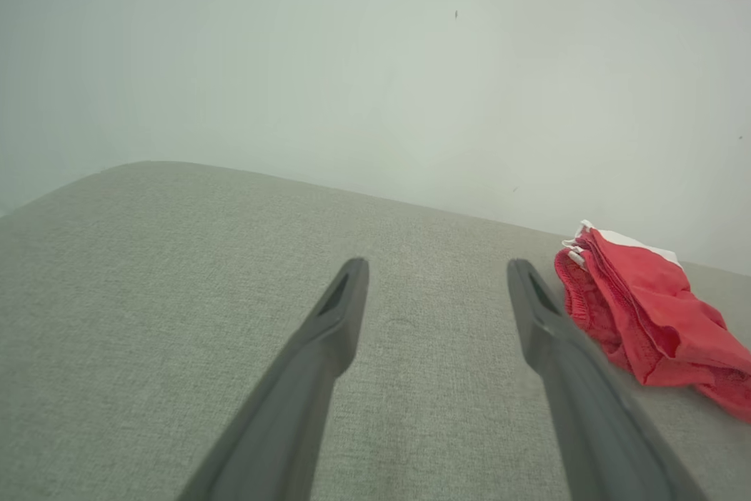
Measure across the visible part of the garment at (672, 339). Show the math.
Physical size: about 20.0 cm
Endpoints: (576, 236), (750, 423)
Size in the image = sqrt((750 - 576)^2 + (423 - 236)^2) = 255 px
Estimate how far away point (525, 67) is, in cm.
55.6
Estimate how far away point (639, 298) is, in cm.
26.2
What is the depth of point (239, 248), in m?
0.294
